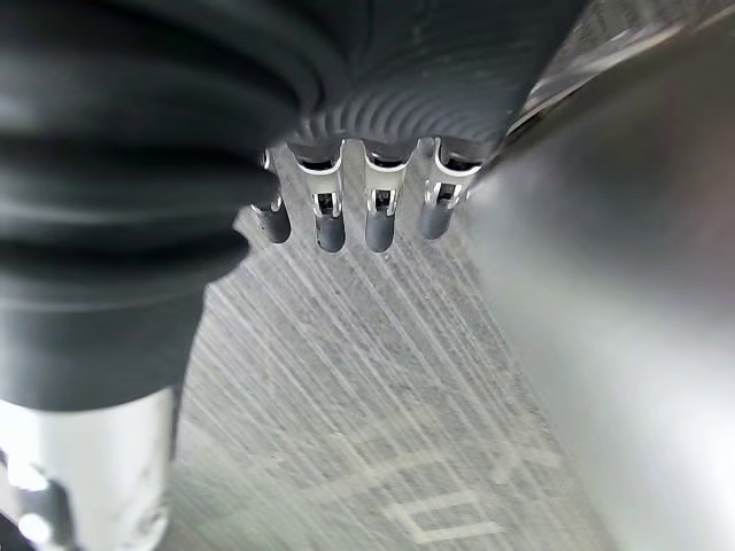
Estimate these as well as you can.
Query: What is the depth value of the surface at x=70, y=462? Measure in metres.
Result: Roughly 0.054 meters.
Query: Which is closer to the camera if you compare the surface at x=306, y=521 and the surface at x=492, y=336?
Result: The surface at x=492, y=336.
Query: dist the surface at x=306, y=521 to the surface at x=333, y=86? Measure in metres.
Result: Roughly 1.276 meters.
Query: From the camera, how far is the surface at x=333, y=86? Measure in metres.
Result: Roughly 0.065 meters.
Query: What distance is the surface at x=527, y=75 from the camera at? Measure in metres.
Result: Roughly 0.062 meters.
Query: distance from the surface at x=70, y=462 to the surface at x=381, y=177? Measure in metres.
Result: Roughly 0.135 meters.
Query: does the surface at x=381, y=177 exceed 0.31 meters in distance from the camera
Result: No.
